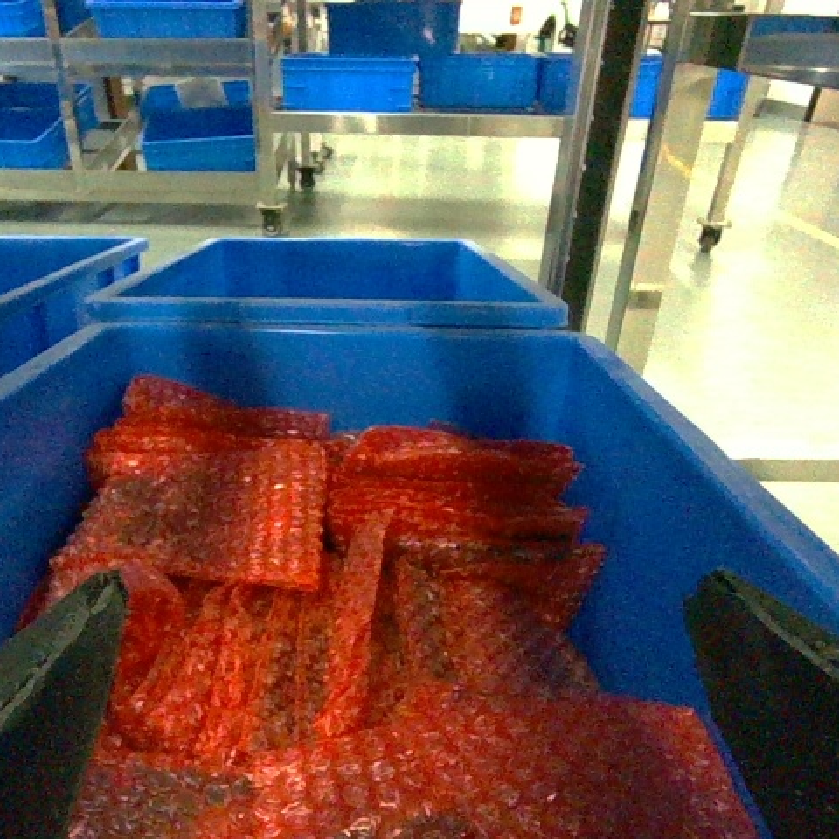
Is the red bubble-wrap bags at (345, 593) less than 0.43 m away from the gripper tips or not? Return a boolean.
Answer: True
